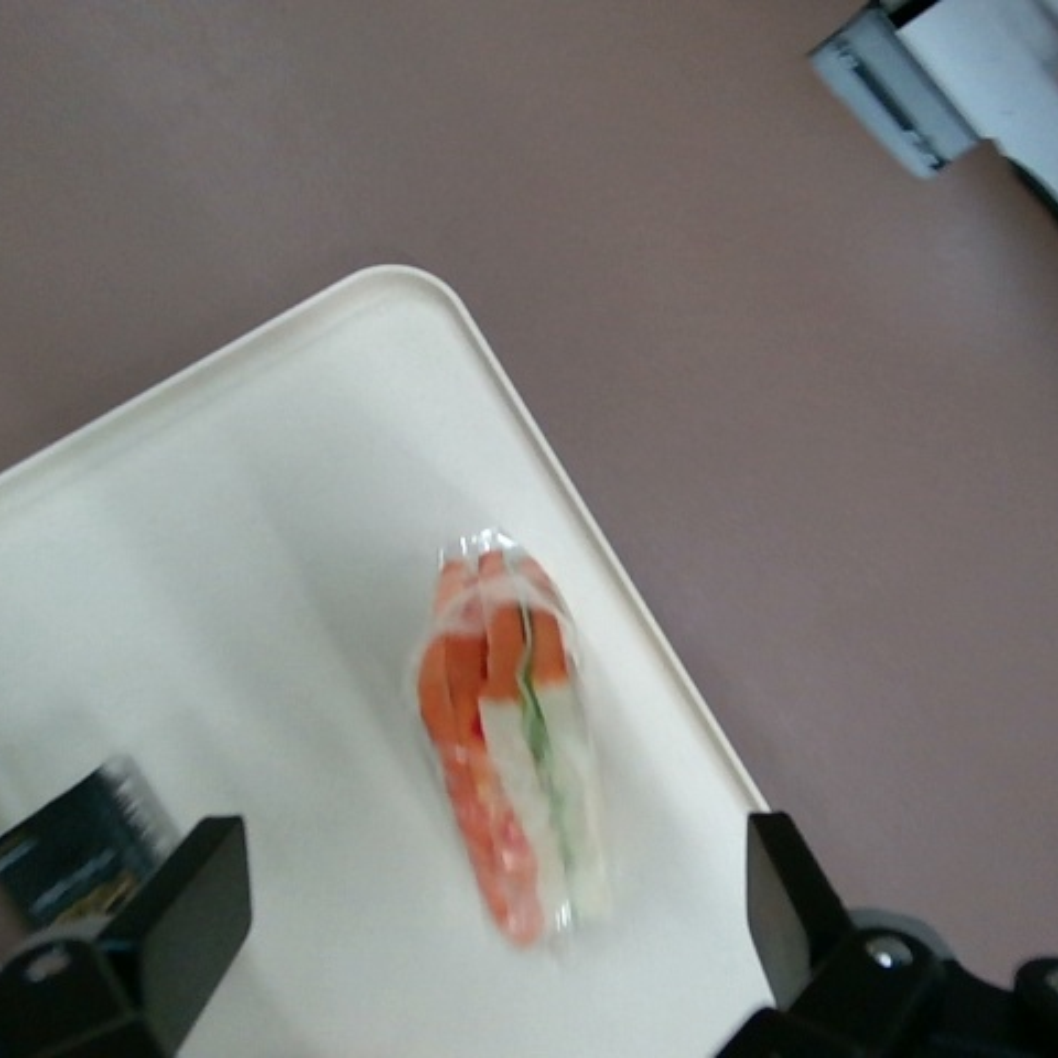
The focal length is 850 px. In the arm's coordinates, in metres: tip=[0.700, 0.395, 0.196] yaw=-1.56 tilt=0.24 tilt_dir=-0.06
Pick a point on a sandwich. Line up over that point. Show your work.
Sandwich: at (505, 759)
Going straight down, the gripper lands at: (523, 744)
Gap right in the picture ≈ -0.005 m
Gap up in the picture ≈ -0.005 m
Picture right, in the arm's axes = (cos(yaw), sin(yaw)) = (cos(-1.56), sin(-1.56)) = (0.011, -1.000)
Picture up, in the arm's axes = (-sin(yaw), cos(yaw)) = (1.000, 0.011)
Move = gap right × picture right + gap up × picture up = -0.005 × (0.011, -1.000) + (-0.005) × (1.000, 0.011) = (-0.005, 0.005) m
New position = tip + move = (0.700, 0.395) + (-0.005, 0.005) = (0.695, 0.400) m
Length of the move = √((-0.005)² + 0.005²) = 0.007 m
Already lined up (within 0.02 m)? 0.007 < 0.02, so yes
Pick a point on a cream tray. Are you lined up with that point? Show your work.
Cream tray: at (241, 576)
Going straight down, the gripper lands at: (523, 744)
Gap right in the picture ≈ -0.117 m
Gap up in the picture ≈ 0.057 m
Picture right, in the arm's axes = (cos(yaw), sin(yaw)) = (cos(-1.56), sin(-1.56)) = (0.011, -1.000)
Picture up, in the arm's axes = (-sin(yaw), cos(yaw)) = (1.000, 0.011)
Move = gap right × picture right + gap up × picture up = -0.117 × (0.011, -1.000) + 0.057 × (1.000, 0.011) = (0.056, 0.118) m
New position = tip + move = (0.700, 0.395) + (0.056, 0.118) = (0.756, 0.513) m
Length of the move = √(0.056² + 0.118²) = 0.131 m
Lined up (within 0.02 m)? 0.131 ≥ 0.02, so no
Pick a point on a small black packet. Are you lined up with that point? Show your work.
Small black packet: at (76, 849)
Going straight down, the gripper lands at: (523, 744)
Gap right in the picture ≈ -0.165 m
Gap up in the picture ≈ -0.043 m
Picture right, in the arm's axes = (cos(yaw), sin(yaw)) = (cos(-1.56), sin(-1.56)) = (0.011, -1.000)
Picture up, in the arm's axes = (-sin(yaw), cos(yaw)) = (1.000, 0.011)
Move = gap right × picture right + gap up × picture up = -0.165 × (0.011, -1.000) + (-0.043) × (1.000, 0.011) = (-0.045, 0.165) m
New position = tip + move = (0.700, 0.395) + (-0.045, 0.165) = (0.655, 0.560) m
Length of the move = √((-0.045)² + 0.165²) = 0.171 m
Lined up (within 0.02 m)? 0.171 ≥ 0.02, so no
